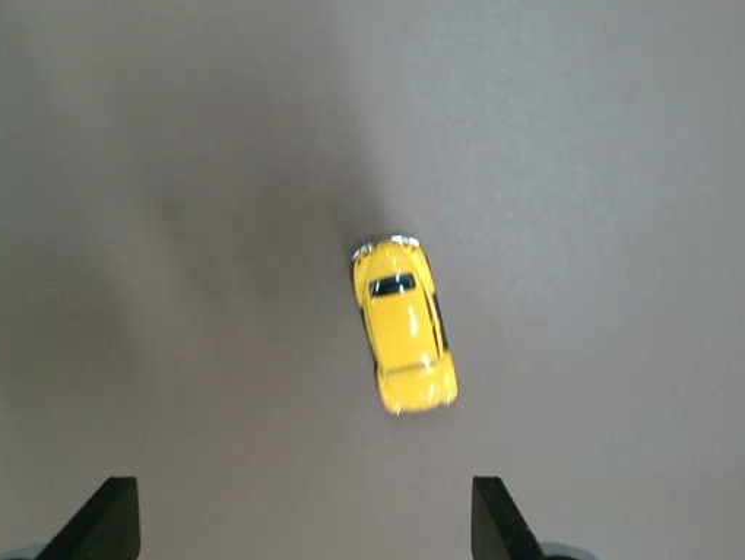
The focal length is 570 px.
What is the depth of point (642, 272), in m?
0.333
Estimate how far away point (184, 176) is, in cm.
34.3
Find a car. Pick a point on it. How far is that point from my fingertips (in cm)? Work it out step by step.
Where the fingertips would meet: pixel (306, 488), depth: about 16.4 cm
Car: pixel (403, 326), depth: about 31.8 cm
Forward = object depth - fingertip depth = 31.8 - 16.4 = 15.4 cm
Right of the fingertips: about 4.5 cm
Down from the fingertips: about -3.3 cm
Straight-line distance = sqrt(forward^2 + right^2 + down^2) = sqrt(15.4^2 + 4.5^2 + (-3.3)^2) = 16.4 cm
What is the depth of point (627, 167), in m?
0.320
